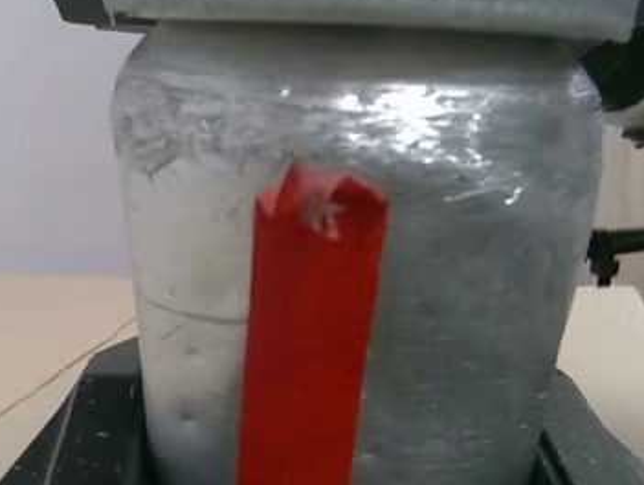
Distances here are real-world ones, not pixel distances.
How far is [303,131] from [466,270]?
0.055ft

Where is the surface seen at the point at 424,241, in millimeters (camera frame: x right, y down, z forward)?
(8, 0, 57)

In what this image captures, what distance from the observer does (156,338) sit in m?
0.062

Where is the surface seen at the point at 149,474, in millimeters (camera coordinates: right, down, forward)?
(-17, 23, 68)

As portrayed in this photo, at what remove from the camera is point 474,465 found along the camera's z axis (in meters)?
0.062

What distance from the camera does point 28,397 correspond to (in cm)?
41.7

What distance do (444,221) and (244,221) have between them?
1.5cm

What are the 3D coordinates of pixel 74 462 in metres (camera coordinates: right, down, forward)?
(-0.022, 0.020, 0.061)

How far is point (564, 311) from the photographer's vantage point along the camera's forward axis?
0.064 m

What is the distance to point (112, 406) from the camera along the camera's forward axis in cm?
6.8

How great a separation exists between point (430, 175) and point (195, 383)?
0.084 feet

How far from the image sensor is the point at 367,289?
0.056m

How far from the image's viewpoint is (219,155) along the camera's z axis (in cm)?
5.8

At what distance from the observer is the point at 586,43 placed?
66 millimetres

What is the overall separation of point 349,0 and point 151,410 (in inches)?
1.55

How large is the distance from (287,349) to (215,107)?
0.020 metres

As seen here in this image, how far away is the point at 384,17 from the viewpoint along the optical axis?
58mm
